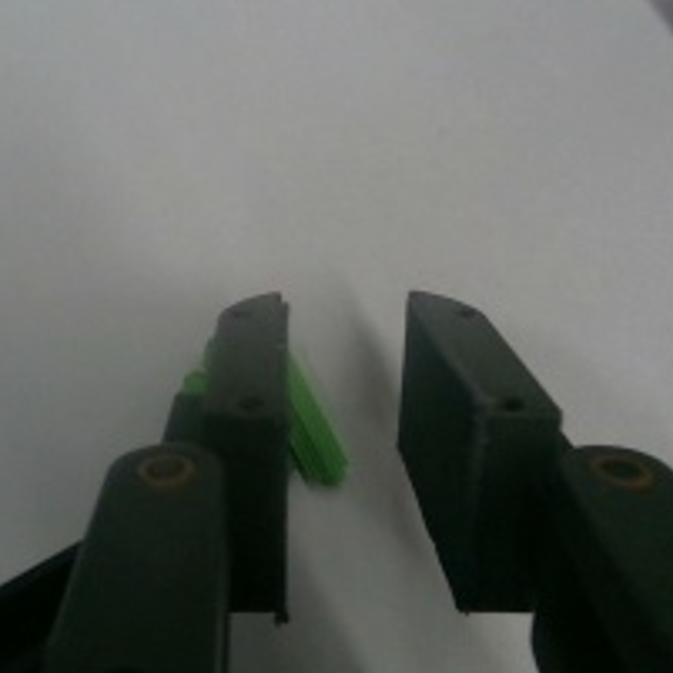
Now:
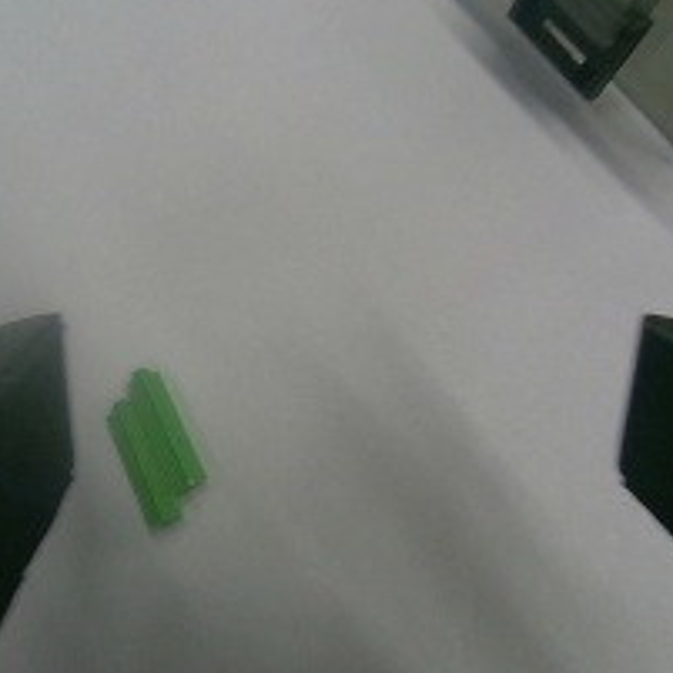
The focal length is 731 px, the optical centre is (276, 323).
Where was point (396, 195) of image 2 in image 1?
[533, 165]
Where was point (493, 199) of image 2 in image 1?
[653, 182]
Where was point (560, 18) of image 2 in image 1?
out of view
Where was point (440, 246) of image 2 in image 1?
[580, 233]
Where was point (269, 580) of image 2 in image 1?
[333, 609]
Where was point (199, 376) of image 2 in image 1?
hidden
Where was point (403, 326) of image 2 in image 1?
[524, 326]
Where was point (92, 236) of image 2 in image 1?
[161, 175]
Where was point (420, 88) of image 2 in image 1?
[577, 33]
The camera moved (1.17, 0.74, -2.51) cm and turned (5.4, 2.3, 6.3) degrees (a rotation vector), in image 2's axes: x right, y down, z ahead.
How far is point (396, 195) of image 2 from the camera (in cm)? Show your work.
In image 1: (533, 165)
Lens distortion: small
With the camera's turn undone = (533, 165) rotated by (-5.4, -2.3, -6.3) degrees = (482, 213)
Disparity in x = 482 - 396 = 86 px
Pixels from centre = 482 - 276 = 206 px
Depth = (focal length × move right - pixels from centre × move ahead) / disparity = (731 × 1.17 - 206 × (-2.51)) / 86 = (855.27 - (-517.06)) / 86 = 1372.33 / 86 = 16.0 cm
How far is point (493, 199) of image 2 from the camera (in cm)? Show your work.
In image 1: (653, 182)
Lens distortion: small
With the camera's turn undone = (653, 182) rotated by (-5.4, -2.3, -6.3) degrees = (598, 217)
Disparity in x = 598 - 493 = 105 px
Pixels from centre = 598 - 276 = 322 px
Depth = (focal length × move right - pixels from centre × move ahead) / disparity = (731 × 1.17 - 322 × (-2.51)) / 105 = (855.27 - (-808.22)) / 105 = 1663.49 / 105 = 15.8 cm
